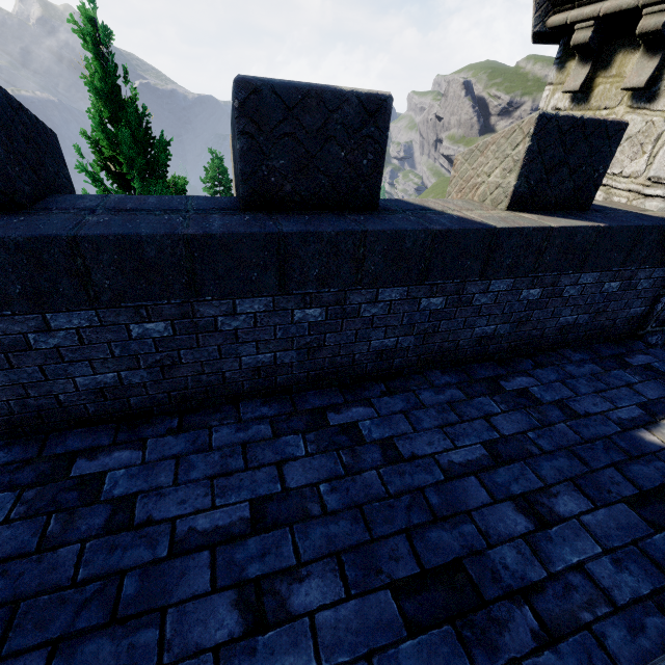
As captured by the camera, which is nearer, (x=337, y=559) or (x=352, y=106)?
(x=337, y=559)

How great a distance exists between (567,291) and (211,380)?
420cm

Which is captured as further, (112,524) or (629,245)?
(629,245)

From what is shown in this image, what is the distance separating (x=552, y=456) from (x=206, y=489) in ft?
9.88

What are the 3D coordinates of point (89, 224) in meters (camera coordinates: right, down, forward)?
(-1.72, -0.76, 2.36)

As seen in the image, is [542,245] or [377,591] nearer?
[377,591]

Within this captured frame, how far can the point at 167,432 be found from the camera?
2.98 m

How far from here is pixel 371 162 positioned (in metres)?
3.14

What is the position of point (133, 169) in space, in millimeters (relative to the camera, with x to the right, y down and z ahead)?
(-4535, -3706, 7578)

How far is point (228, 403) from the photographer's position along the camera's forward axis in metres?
3.34

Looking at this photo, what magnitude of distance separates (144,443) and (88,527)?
71cm

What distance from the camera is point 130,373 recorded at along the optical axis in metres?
2.85

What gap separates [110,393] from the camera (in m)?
2.89

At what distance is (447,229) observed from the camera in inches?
120

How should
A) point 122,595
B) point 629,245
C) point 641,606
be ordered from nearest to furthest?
point 122,595 → point 641,606 → point 629,245

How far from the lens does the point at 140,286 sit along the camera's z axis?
2.49 metres

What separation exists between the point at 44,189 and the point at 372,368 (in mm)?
3477

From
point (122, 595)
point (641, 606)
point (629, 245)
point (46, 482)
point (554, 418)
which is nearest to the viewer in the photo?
point (122, 595)

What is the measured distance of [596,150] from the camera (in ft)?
12.6

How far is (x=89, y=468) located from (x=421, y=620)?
261 centimetres

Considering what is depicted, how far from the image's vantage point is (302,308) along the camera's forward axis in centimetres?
302

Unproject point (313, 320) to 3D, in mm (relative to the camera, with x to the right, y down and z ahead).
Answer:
(-181, -112, 3129)

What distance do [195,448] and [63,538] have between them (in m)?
0.96
